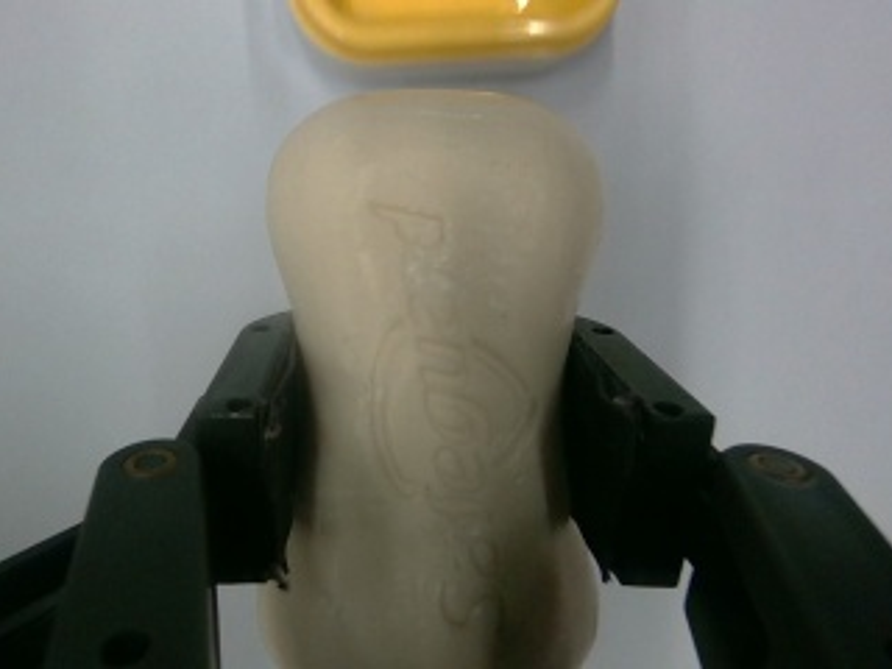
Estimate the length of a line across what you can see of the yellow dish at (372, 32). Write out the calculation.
Actual span: about 8.1 cm
Opposite edges: (305, 32), (600, 32)
Apparent span = 600 - 305 = 295 px
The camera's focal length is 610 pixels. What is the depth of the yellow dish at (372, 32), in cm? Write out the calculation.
Distance = focal length * actual span / apparent span = 610 * 8.1 / 295 = 16.7 cm
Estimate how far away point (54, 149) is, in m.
0.191
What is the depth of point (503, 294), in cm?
6.9
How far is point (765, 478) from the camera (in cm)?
6.4
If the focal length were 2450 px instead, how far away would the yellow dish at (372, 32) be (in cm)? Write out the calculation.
Distance = focal length * actual span / apparent span = 2450 * 8.1 / 295 = 67.3 cm
